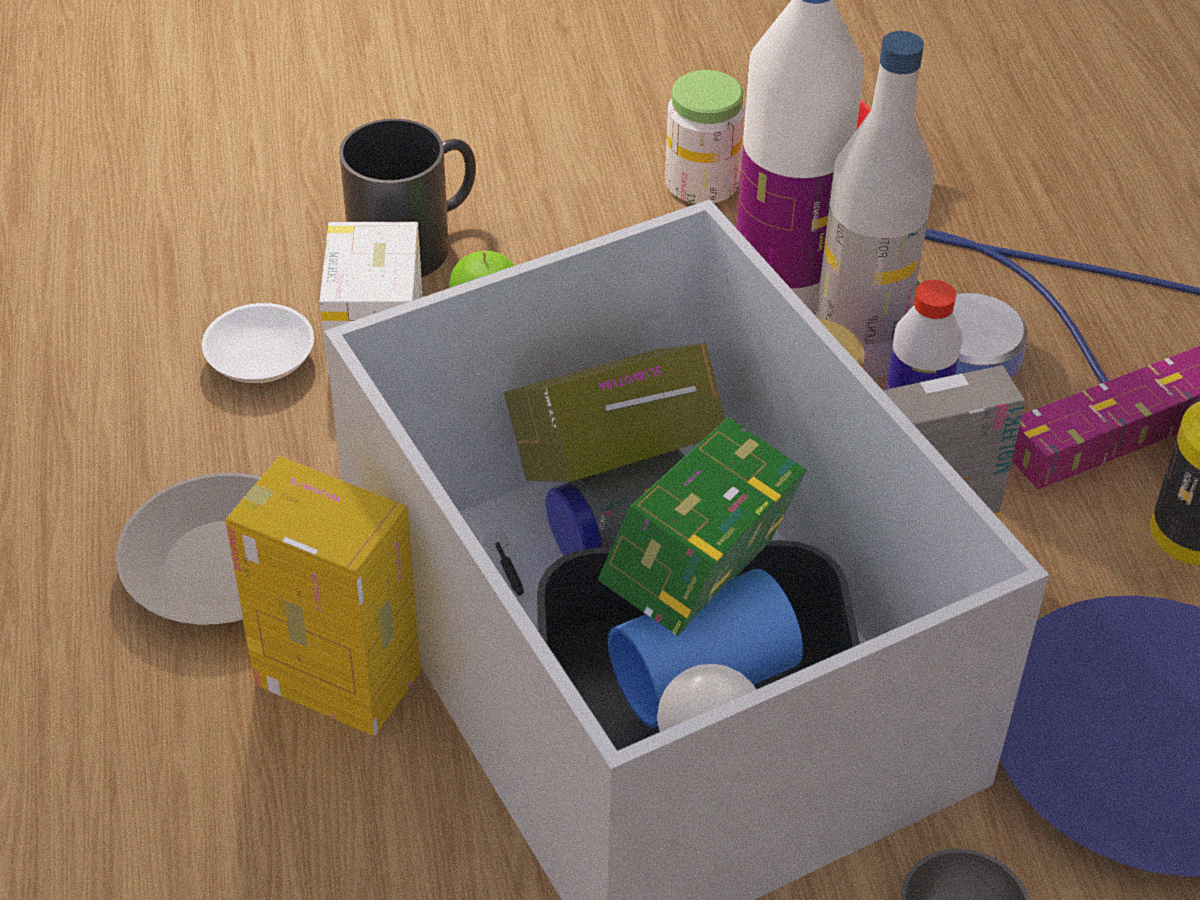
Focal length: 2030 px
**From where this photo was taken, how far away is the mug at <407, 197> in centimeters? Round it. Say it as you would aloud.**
One hundred sixty-six centimetres

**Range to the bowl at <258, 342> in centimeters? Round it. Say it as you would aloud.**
One hundred sixty-six centimetres

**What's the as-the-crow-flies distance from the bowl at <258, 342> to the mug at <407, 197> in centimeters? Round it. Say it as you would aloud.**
Seventeen centimetres

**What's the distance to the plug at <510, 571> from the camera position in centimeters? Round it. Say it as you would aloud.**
One hundred forty-nine centimetres

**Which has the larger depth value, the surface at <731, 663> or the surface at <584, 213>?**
The surface at <584, 213>

